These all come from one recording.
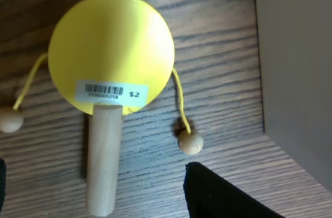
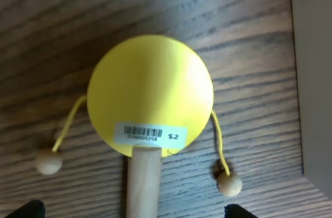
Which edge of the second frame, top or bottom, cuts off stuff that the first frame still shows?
Bottom

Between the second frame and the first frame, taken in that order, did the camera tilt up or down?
Down

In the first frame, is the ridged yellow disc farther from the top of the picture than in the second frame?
No

